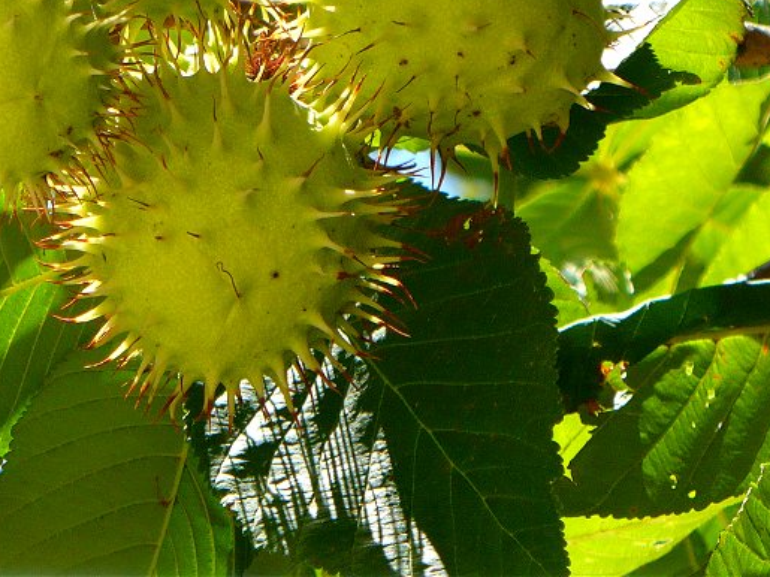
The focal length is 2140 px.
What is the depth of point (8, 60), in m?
0.341
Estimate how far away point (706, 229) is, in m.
0.493
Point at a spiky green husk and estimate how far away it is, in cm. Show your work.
Location: (228, 235)
Edge pixels: (138, 381), (317, 118)
Size in pixels = sqrt((317 - 138)^2 + (381 - 118)^2) = 318 px
Real size: about 5.1 cm
Depth = focal length * real size / size in pixels = 2140 * 5.1 / 318 = 34.3 cm
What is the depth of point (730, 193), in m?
0.495
